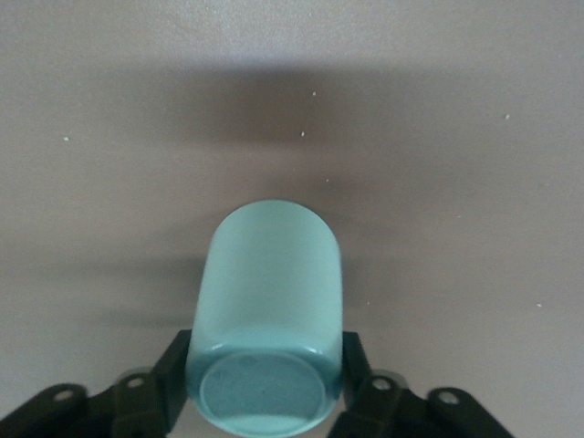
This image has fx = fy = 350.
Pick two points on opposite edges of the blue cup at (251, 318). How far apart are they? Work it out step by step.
True size: about 5.8 cm
Edge pixels: (194, 318), (341, 318)
Apparent size = 341 - 194 = 147 px
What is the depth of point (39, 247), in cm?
18.8
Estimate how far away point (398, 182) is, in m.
0.174
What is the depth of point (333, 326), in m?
0.135
